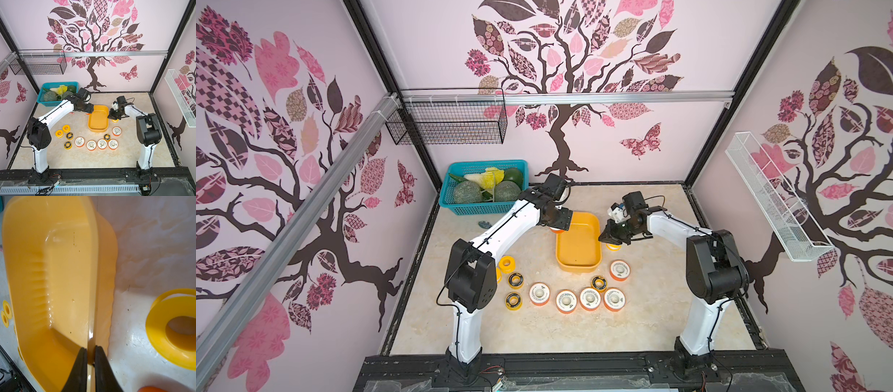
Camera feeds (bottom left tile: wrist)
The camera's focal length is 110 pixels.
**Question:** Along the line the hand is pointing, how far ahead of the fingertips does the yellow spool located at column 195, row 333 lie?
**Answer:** Around 1.2 cm.

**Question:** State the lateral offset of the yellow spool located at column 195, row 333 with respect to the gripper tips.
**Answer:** Right by 9.5 cm.

